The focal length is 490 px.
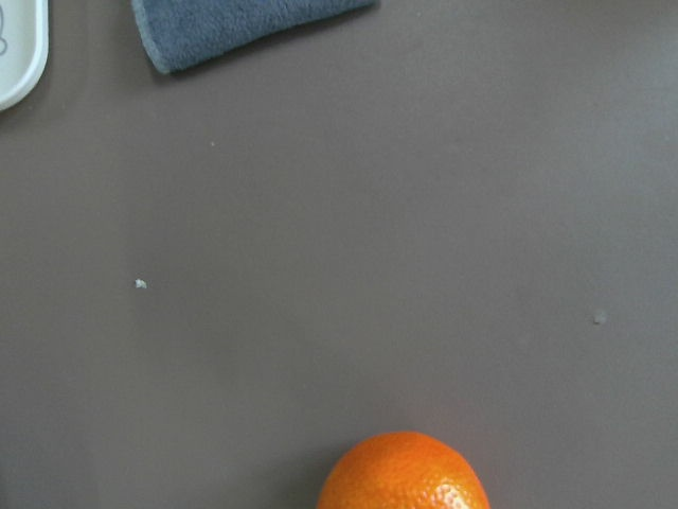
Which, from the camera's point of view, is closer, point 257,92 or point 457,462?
point 457,462

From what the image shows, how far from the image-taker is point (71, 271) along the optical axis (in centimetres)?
25.7

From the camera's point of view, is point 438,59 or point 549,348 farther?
point 438,59

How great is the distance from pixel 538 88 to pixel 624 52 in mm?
44

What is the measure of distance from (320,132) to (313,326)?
0.321 feet

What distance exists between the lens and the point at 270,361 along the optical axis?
9.46 inches

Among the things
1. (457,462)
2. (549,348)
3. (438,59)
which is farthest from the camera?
(438,59)

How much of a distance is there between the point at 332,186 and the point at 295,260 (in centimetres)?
4.2

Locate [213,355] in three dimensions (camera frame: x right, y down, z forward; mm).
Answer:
(-63, 51, 244)

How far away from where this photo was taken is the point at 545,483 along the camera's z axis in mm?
221

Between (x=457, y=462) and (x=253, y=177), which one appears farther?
(x=253, y=177)

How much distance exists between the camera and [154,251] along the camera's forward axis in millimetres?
253

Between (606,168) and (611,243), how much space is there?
0.036 m

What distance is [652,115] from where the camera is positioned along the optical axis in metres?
0.232

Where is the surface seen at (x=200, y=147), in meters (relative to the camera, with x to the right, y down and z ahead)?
(-0.073, -0.055, 0.256)

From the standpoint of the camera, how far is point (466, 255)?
0.772ft

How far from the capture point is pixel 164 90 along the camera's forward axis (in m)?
0.262

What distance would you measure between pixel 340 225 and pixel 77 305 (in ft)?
0.469

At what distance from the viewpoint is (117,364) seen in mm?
249

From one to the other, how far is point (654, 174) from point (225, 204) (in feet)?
0.682

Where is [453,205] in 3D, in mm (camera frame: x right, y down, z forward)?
(55, -23, 238)

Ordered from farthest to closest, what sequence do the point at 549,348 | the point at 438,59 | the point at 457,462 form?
the point at 438,59
the point at 549,348
the point at 457,462

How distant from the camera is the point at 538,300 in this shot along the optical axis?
229 millimetres
